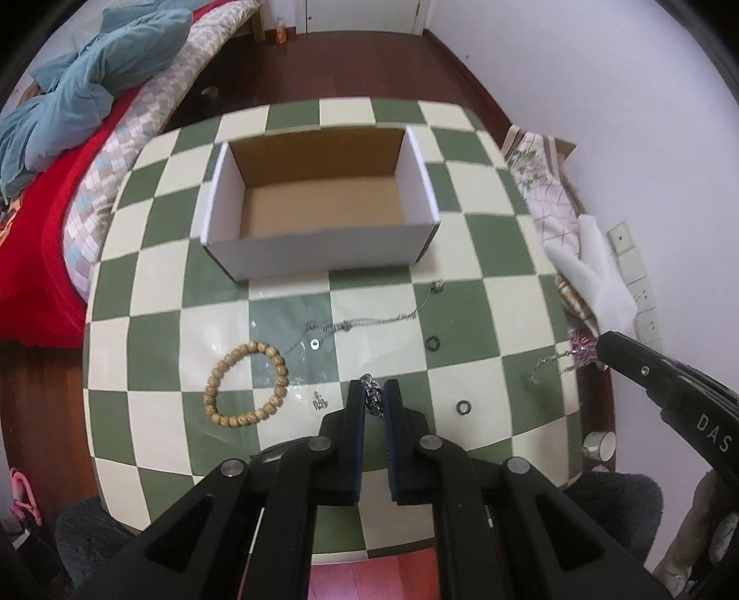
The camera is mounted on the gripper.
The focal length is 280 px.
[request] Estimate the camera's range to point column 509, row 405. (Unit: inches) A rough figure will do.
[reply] Estimated at 9 inches.
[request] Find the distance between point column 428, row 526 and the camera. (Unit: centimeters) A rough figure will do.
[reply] About 20 centimeters from the camera.
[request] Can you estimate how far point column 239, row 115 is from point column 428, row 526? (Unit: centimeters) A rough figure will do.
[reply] 56 centimeters or so.
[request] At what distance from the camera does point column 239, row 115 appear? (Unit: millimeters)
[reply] 313 millimeters or so.
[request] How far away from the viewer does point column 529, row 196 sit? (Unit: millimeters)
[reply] Estimated at 595 millimeters.
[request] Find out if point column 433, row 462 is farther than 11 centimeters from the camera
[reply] No.
